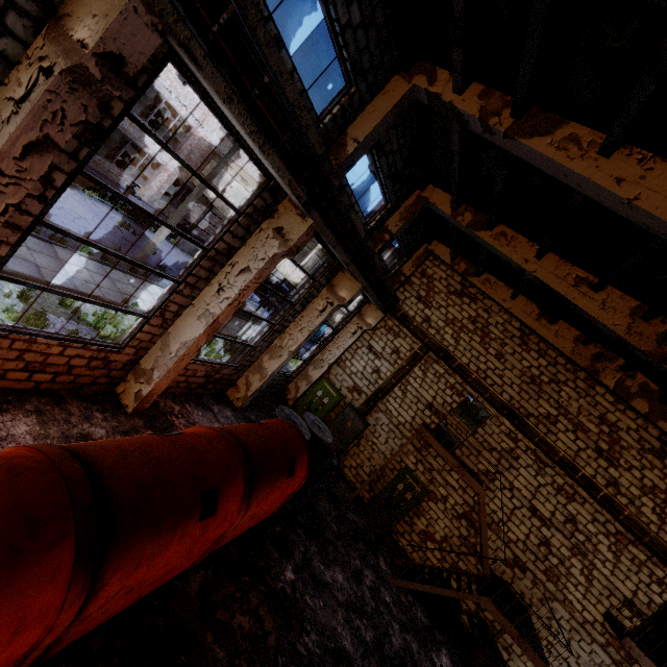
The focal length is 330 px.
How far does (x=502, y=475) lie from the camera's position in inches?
520

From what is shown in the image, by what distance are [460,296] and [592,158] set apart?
9.39 metres

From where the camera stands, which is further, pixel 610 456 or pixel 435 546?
pixel 435 546

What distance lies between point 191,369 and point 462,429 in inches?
736

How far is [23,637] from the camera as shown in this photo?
3.10 meters

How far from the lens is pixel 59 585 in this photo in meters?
3.28

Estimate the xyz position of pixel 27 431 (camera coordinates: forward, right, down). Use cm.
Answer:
(602, -552, 178)

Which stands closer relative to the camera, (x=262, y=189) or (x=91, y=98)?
(x=91, y=98)

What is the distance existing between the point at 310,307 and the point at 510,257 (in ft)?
21.9

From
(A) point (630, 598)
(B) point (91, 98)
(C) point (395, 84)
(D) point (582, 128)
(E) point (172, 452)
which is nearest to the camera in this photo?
(B) point (91, 98)

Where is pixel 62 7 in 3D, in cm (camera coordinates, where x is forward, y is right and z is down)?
(361, -294, -352)

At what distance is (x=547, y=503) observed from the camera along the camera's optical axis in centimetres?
1259

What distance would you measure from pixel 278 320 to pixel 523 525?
475 inches

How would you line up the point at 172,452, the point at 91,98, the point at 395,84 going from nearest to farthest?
the point at 91,98 < the point at 172,452 < the point at 395,84

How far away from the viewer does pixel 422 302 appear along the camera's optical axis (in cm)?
1550

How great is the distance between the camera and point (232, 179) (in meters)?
25.2

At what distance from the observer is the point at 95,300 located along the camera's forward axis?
636 centimetres

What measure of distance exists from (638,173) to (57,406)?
455 inches

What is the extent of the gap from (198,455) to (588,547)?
14257mm

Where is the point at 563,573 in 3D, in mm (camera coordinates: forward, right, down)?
(12062, 8312, 8689)

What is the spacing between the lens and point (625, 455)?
1211 centimetres

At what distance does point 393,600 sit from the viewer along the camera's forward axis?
10.5 metres

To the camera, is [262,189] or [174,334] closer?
[262,189]
